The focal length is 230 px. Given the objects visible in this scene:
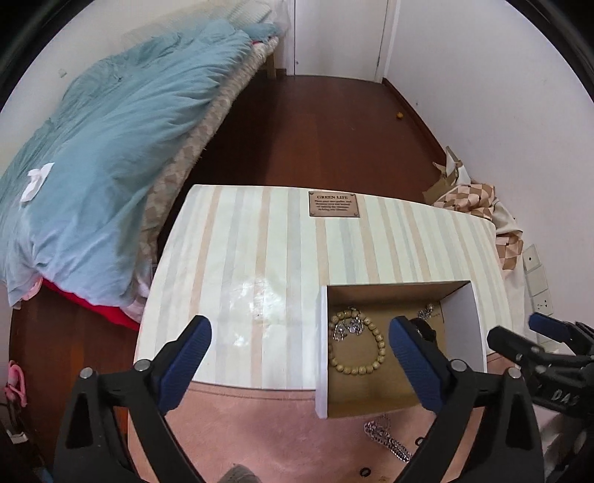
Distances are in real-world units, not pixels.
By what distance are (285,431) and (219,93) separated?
31.54 inches

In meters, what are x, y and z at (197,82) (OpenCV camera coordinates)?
(-0.254, -0.425, 0.409)

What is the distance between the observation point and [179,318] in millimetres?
250

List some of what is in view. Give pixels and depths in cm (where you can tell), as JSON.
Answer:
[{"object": "brown plaque", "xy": [333, 204], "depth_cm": 33.5}, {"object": "silver chain", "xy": [390, 440]}, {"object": "white cardboard box", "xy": [322, 346], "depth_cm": 17.6}, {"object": "black watch", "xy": [425, 331]}, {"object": "wooden bead bracelet", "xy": [371, 366]}, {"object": "blue duvet", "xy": [93, 149]}]

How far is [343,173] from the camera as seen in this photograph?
1.01 meters

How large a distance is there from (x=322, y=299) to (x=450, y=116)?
135.3cm

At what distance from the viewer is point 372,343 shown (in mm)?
241

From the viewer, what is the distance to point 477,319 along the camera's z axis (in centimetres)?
18.4

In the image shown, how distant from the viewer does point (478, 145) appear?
2.416 feet

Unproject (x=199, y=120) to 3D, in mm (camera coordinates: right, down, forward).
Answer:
(-237, -314, 441)

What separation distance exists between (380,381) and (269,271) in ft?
0.63

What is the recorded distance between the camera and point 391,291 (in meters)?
0.22

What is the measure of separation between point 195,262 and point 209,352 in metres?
0.12

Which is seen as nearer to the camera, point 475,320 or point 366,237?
point 475,320

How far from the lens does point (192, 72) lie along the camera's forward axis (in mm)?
410

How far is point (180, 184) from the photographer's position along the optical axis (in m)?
0.43

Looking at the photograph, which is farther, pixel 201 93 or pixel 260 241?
pixel 201 93

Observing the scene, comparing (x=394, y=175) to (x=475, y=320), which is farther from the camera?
(x=394, y=175)
